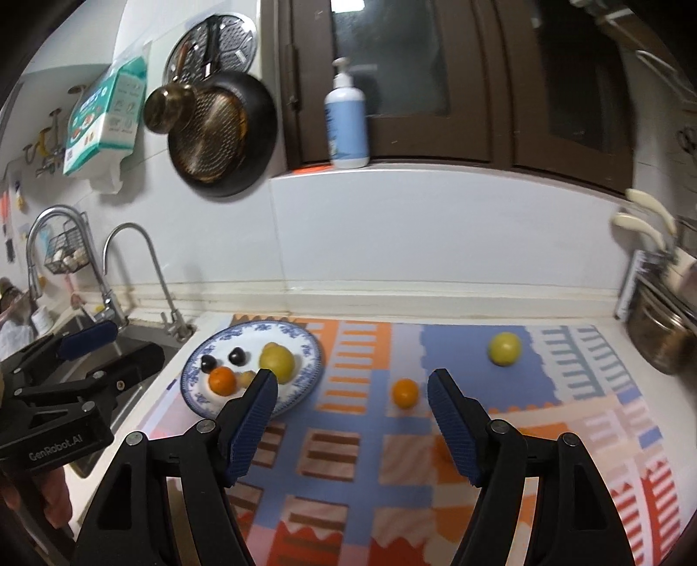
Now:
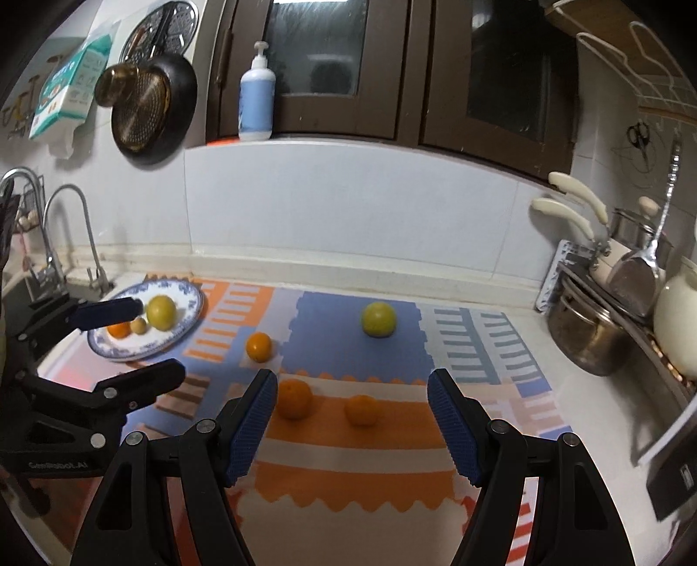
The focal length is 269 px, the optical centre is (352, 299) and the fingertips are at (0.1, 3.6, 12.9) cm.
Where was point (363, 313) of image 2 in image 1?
[489, 344]
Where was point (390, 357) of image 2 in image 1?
[520, 384]
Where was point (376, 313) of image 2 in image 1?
[504, 344]
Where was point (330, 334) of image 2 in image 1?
[464, 368]
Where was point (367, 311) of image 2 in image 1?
[495, 342]
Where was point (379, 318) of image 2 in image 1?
[508, 349]
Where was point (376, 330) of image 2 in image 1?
[506, 360]
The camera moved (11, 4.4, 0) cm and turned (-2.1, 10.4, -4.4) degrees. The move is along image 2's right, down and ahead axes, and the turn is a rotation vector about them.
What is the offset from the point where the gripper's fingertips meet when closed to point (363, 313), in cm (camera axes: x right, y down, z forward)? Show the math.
Same point in image 1: (489, 344)
Lens distortion: too large to triangulate
Depth by eye: about 36.5 cm
Right of the camera = (x - centre x) * depth / focal length = (363 - 352) * 36.5 / 269 = 1.5 cm
Down from the camera = (y - centre y) * depth / focal length = (313 - 299) * 36.5 / 269 = 1.9 cm
Offset = (right, down, depth) - fingertips = (1.5, 1.9, 36.5) - (0.1, 3.6, 12.9) = (1.4, -1.7, 23.6) cm
Would the fingertips close on that exact spot? no
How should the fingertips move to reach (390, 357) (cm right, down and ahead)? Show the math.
Same point in image 1: (520, 384)
Lens distortion: too large to triangulate
Depth by eye: about 33.6 cm
Right of the camera: about 4.9 cm
Down from the camera: about 7.4 cm
Offset = (right, down, depth) - fingertips = (4.9, 7.4, 33.6) - (0.1, 3.6, 12.9) = (4.8, 3.8, 20.7) cm
Would the fingertips close on that exact spot? no
